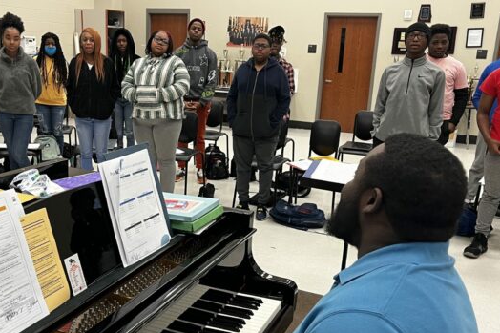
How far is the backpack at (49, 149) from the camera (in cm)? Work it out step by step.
Edge pixels: (43, 134), (52, 160)
True size ≈ 26.4 cm
Size in pixels = sqrt((52 - 43)^2 + (160 - 134)^2) = 28 px
Focal length ≈ 560 px
Distance = focal length * true size / size in pixels = 560 * 26.4 / 28 = 528.0 cm
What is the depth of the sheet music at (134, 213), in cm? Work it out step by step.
Edge pixels: (121, 150), (149, 255)
True size ≈ 33.4 cm
Size in pixels = sqrt((149 - 121)^2 + (255 - 150)^2) = 109 px
Distance = focal length * true size / size in pixels = 560 * 33.4 / 109 = 171.6 cm
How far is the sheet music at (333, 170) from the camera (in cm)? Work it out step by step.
Edge pixels: (307, 169), (354, 175)
True size ≈ 26.8 cm
Size in pixels = sqrt((354 - 307)^2 + (175 - 169)^2) = 47 px
Distance = focal length * true size / size in pixels = 560 * 26.8 / 47 = 319.3 cm
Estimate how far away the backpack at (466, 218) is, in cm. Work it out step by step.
Edge pixels: (472, 204), (463, 236)
True size ≈ 28.3 cm
Size in pixels = sqrt((472 - 463)^2 + (236 - 204)^2) = 33 px
Distance = focal length * true size / size in pixels = 560 * 28.3 / 33 = 480.2 cm
